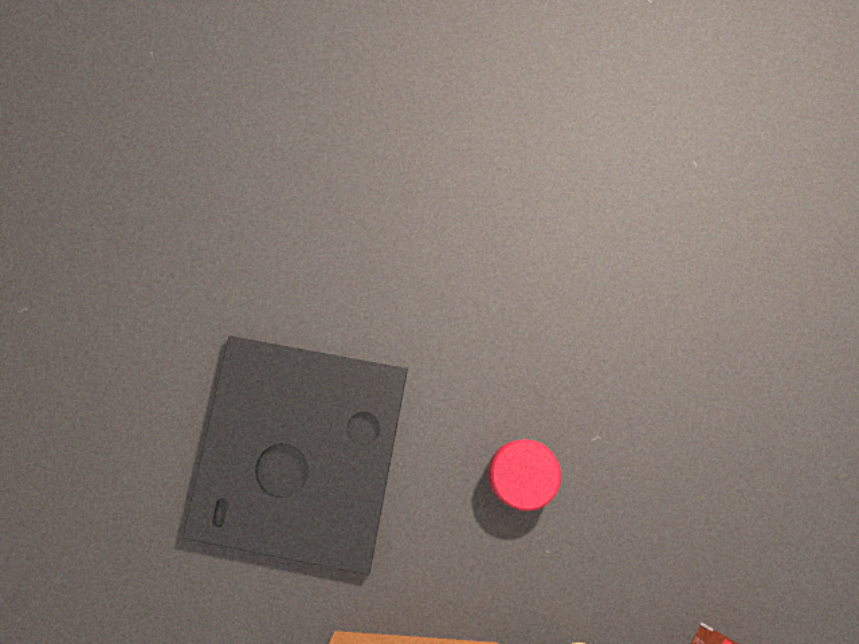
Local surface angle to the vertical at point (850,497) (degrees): 90
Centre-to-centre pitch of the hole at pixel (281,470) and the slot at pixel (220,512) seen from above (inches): 1.9
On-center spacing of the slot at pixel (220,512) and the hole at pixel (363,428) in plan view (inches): 4.2
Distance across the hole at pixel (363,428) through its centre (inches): 0.9
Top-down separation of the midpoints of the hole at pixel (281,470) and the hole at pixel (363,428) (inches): 2.3
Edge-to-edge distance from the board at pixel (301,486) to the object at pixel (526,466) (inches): 2.5
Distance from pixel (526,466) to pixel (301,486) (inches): 5.8
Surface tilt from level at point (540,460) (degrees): 0
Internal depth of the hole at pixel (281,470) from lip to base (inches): 0.3
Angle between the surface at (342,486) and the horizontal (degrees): 0
